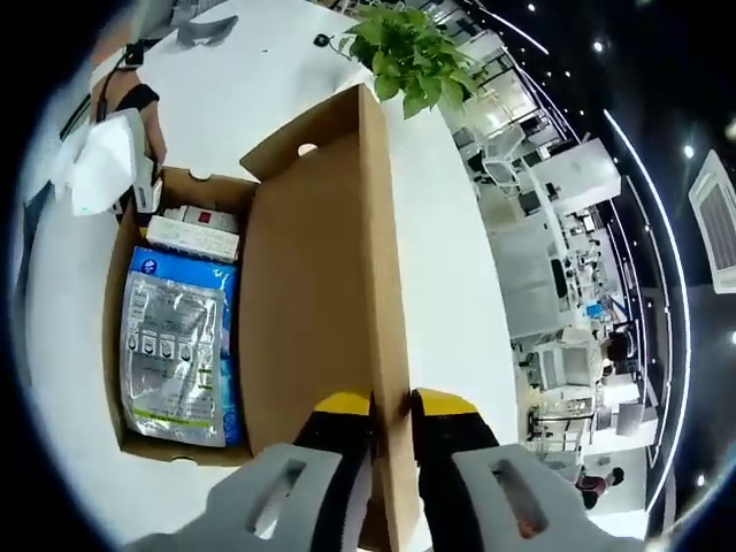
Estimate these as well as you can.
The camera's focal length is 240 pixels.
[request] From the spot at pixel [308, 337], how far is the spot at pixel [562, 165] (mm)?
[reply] About 5153 mm
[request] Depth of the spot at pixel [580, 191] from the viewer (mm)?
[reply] About 2971 mm
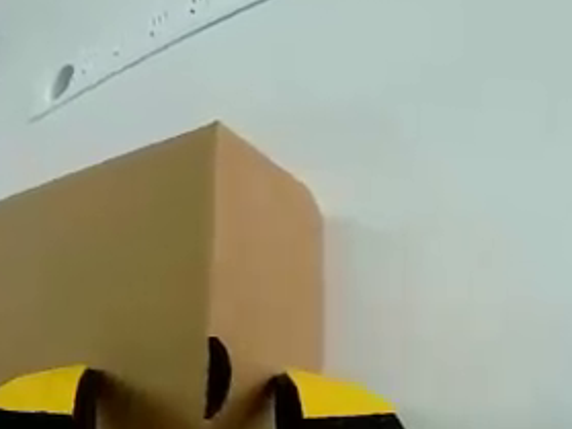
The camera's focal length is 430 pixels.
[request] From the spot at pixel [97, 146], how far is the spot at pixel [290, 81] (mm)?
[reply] About 161 mm
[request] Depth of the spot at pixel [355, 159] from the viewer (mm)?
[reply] About 210 mm
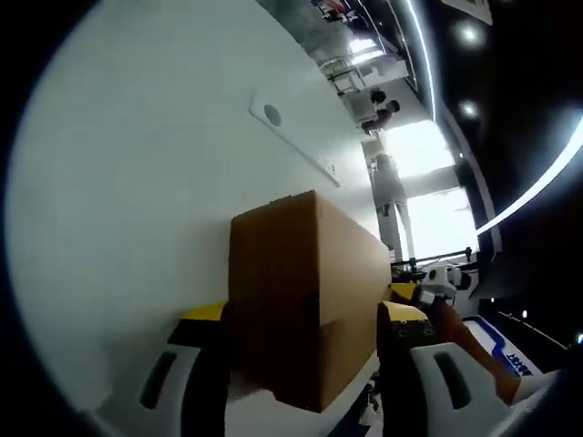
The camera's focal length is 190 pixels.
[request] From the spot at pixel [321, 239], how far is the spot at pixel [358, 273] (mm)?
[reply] About 65 mm
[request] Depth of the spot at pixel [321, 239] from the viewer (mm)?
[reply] About 115 mm
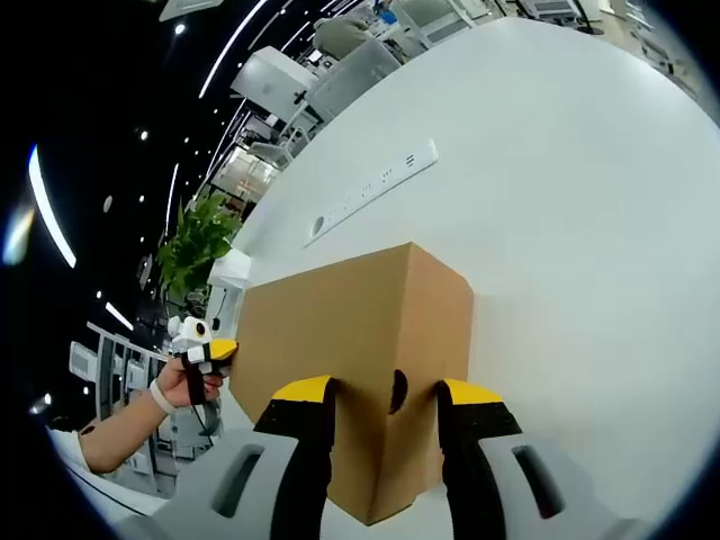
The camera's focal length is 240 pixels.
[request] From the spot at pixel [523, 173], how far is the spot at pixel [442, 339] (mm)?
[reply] About 179 mm
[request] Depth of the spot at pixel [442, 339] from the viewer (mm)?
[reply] About 126 mm
